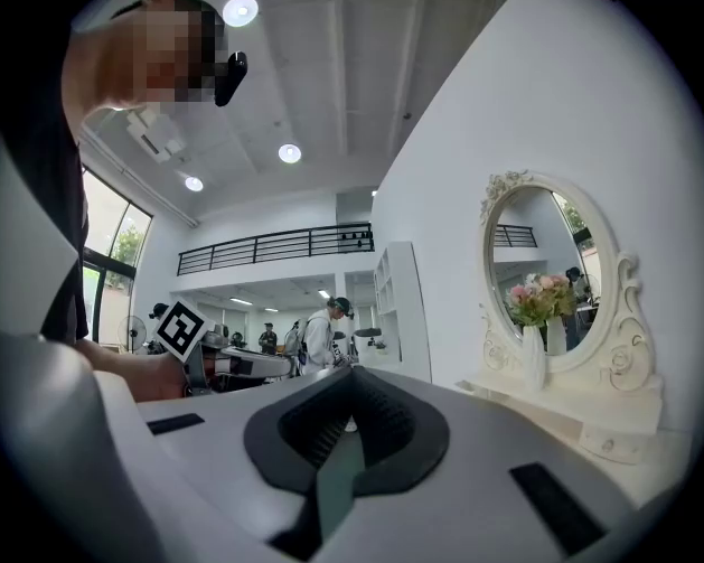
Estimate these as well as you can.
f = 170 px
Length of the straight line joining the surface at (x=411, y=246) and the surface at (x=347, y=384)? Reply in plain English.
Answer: As the crow flies, the surface at (x=411, y=246) to the surface at (x=347, y=384) is 1.6m.
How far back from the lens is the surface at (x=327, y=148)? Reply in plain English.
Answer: Relative to the camera, the surface at (x=327, y=148) sits at a depth of 4.1m.
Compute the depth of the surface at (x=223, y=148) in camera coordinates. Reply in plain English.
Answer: The distance between the camera and the surface at (x=223, y=148) comes out to 3.2m.
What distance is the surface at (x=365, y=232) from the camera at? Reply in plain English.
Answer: The z-distance from the camera to the surface at (x=365, y=232) is 4.1m.
